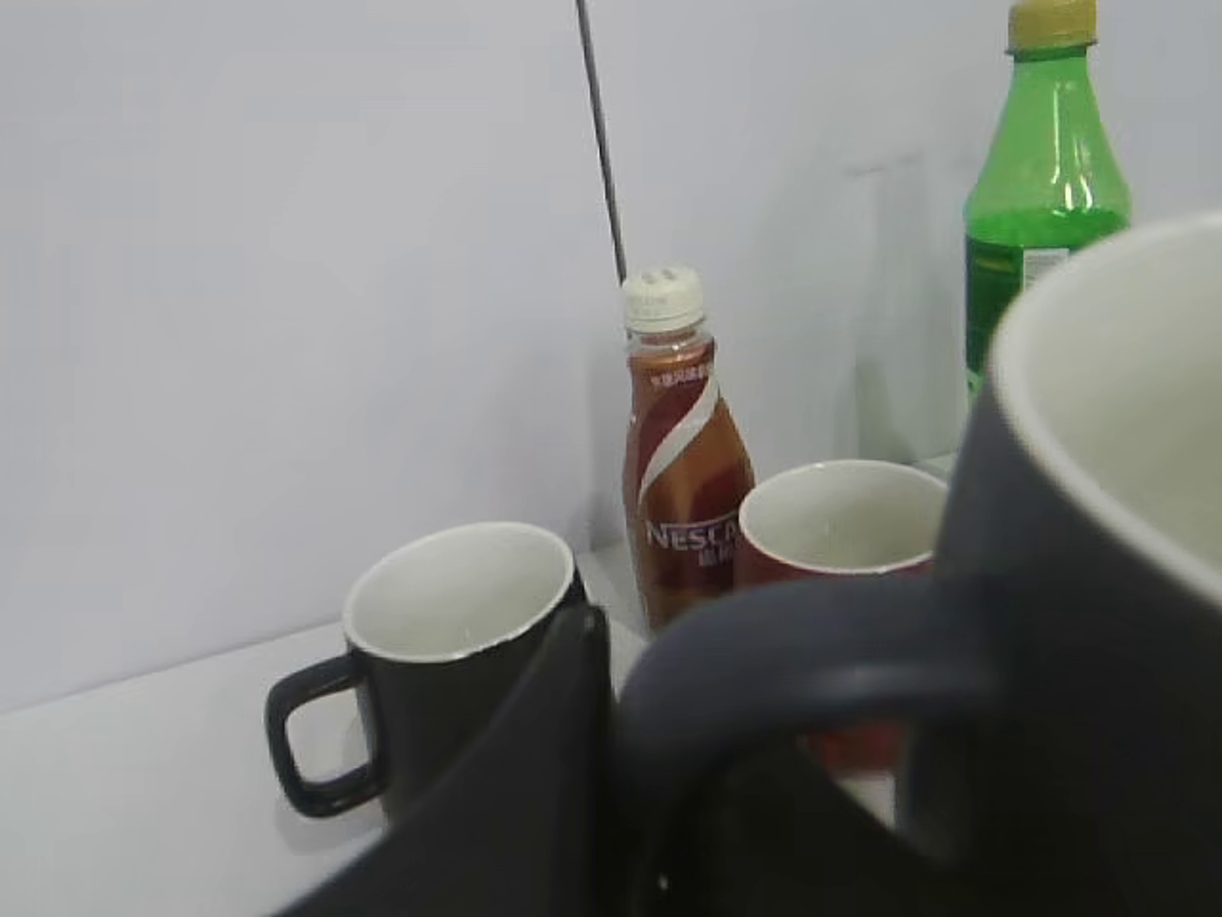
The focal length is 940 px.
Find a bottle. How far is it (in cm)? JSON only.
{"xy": [690, 476], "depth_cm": 37.7}
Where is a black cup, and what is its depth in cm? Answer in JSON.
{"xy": [447, 619], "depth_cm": 35.2}
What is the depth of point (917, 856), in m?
0.068
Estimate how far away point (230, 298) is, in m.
0.409
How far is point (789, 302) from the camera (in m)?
0.483
